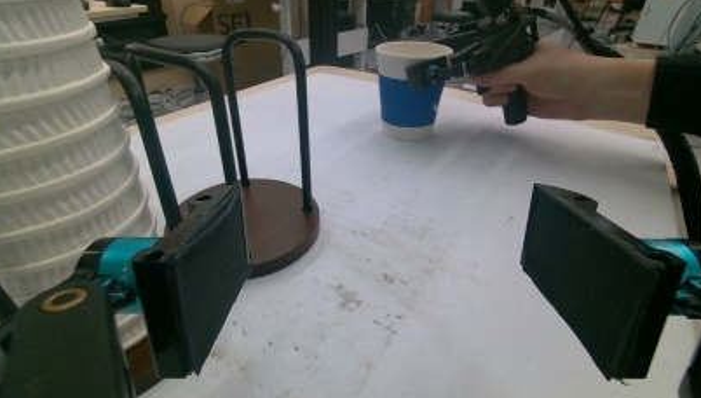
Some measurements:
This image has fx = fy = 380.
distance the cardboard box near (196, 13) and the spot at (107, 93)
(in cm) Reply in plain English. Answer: My estimate is 267.0 centimeters.
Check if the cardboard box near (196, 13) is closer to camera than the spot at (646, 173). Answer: Nope.
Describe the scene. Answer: Two open black gripper jaws with teal parts reach over a white, slightly dirty table. On the left are a ribbed white stack and a dark round base with black metal loops, and further back a hand holds a black device next to a blue and white paper cup. The background is a cluttered room with a cardboard box.
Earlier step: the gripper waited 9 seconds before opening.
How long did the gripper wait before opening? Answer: 9 seconds
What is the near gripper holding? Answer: The near gripper is holding nothing; its jaws are open and empty.
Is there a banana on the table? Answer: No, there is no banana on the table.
